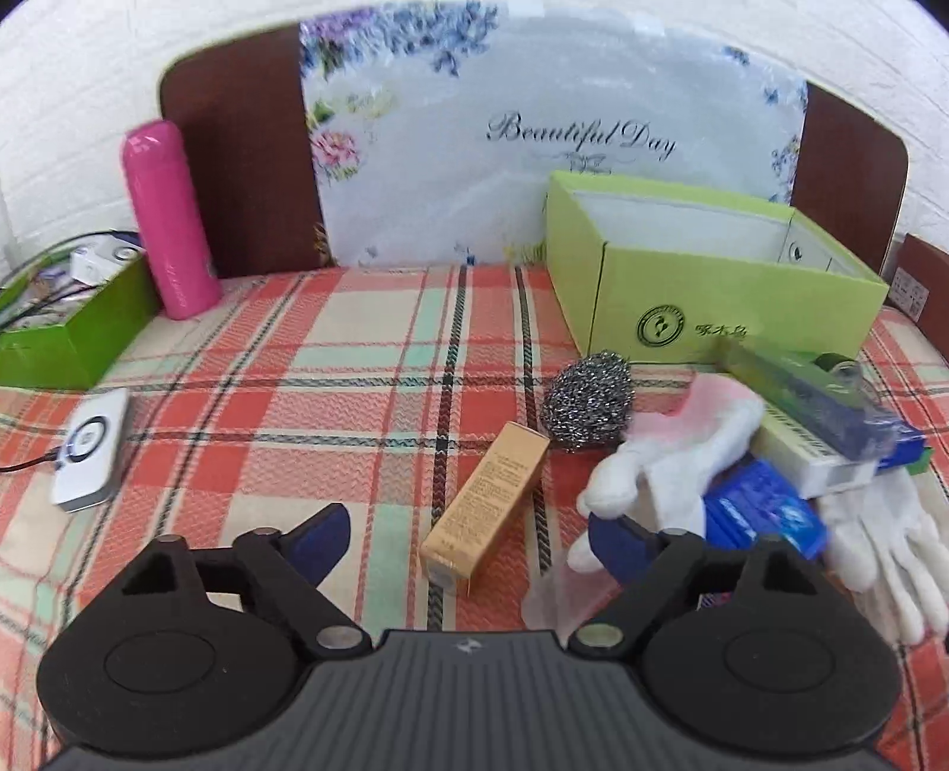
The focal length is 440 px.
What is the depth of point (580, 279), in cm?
28.4
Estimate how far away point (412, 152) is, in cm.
34.1
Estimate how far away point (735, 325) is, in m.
0.267
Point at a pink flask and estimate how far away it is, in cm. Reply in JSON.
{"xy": [153, 151], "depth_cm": 26.4}
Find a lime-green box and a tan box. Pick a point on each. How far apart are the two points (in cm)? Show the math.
Lime-green box: at (657, 268), depth: about 23.8 cm
Tan box: at (456, 547), depth: about 17.0 cm
Offset across the image: about 18.1 cm
Depth offset = 23.8 - 17.0 = 6.8 cm
Distance = sqrt(offset across the image^2 + depth offset^2) = sqrt(18.1^2 + 6.8^2) = 19.3 cm
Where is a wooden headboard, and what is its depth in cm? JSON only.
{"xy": [232, 97], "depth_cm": 29.3}
